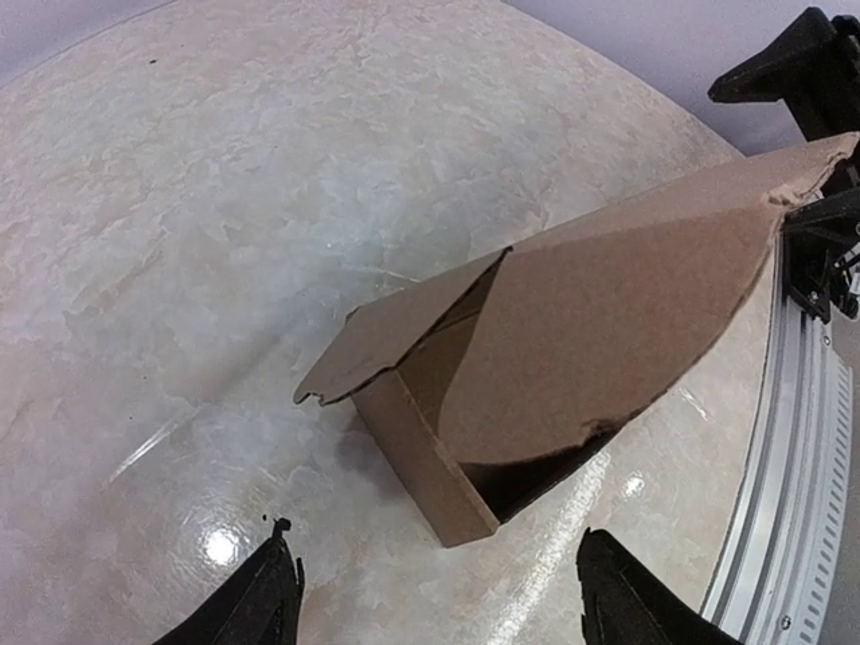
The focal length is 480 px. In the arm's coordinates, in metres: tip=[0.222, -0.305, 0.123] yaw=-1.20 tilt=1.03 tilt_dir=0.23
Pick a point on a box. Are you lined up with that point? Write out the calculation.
Box: pixel (442, 470)
Spot straight below the gripper: (376, 573)
Gap right in the image: about 0.018 m
Gap up in the image: about 0.037 m
Image right, in the arm's axes = (cos(yaw), sin(yaw)) = (cos(-1.20), sin(-1.20)) = (0.362, -0.932)
Image up, in the arm's axes = (-sin(yaw), cos(yaw)) = (0.932, 0.362)
Move = gap right * image right + gap up * image up = 0.018 * (0.362, -0.932) + 0.037 * (0.932, 0.362) = (0.041, -0.003) m
Goal = tip + move = (0.222, -0.305) + (0.041, -0.003) = (0.263, -0.308) m
Length of the move = sqrt(0.041^2 + (-0.003)^2) = 0.041 m
Lined up (within 0.02 m)? 0.041 >= 0.02, so no
